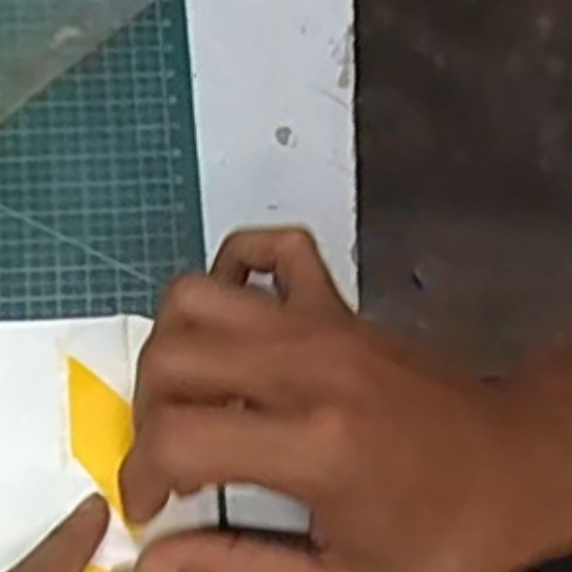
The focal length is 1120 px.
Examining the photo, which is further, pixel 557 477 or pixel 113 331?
pixel 113 331

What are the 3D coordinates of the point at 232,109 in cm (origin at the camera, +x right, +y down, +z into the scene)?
(-1.9, -6.1, 39.7)

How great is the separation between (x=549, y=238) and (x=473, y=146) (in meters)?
0.12

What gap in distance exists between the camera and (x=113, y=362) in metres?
0.35

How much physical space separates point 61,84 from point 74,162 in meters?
0.03

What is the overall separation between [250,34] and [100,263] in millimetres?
103

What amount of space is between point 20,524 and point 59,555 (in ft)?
0.10

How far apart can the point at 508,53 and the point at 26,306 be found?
0.94 metres

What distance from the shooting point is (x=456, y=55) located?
46.97 inches

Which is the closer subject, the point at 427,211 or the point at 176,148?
the point at 176,148

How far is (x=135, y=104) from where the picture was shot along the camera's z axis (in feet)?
1.28

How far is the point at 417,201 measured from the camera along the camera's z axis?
1.13m

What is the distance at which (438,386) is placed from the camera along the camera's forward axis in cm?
32.0

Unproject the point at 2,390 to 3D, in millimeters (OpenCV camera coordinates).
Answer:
(-90, 33, 348)

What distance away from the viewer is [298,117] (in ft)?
1.31

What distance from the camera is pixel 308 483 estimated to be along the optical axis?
28.6cm

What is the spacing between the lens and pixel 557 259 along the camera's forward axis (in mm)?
1141

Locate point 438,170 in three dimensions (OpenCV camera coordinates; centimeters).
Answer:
(14.9, -11.4, 114.6)

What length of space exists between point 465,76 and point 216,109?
2.714 ft

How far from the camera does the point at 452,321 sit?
108.3 cm

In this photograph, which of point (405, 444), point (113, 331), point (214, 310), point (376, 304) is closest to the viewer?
point (405, 444)

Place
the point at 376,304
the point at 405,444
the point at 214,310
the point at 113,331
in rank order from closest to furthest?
the point at 405,444, the point at 214,310, the point at 113,331, the point at 376,304
